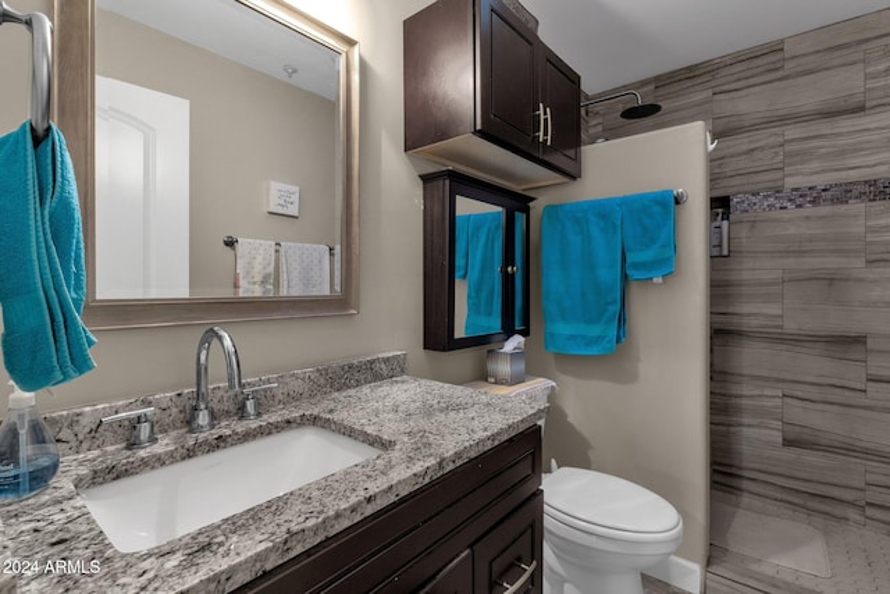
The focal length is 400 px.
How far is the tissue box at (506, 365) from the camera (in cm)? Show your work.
Endpoints: (486, 366), (525, 366)
Actual size ~ 16.7 cm
Size in the image = 525 - 486 = 39 px
Distance from the camera = focal length * actual size / size in the image = 400 * 16.7 / 39 = 171.3 cm
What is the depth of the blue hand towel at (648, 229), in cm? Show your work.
Endpoints: (647, 191), (651, 279)
Actual size ~ 37.3 cm
Size in the image = sqrt((651 - 647)**2 + (279 - 191)**2) = 88 px
Distance from the camera = focal length * actual size / size in the image = 400 * 37.3 / 88 = 169.5 cm
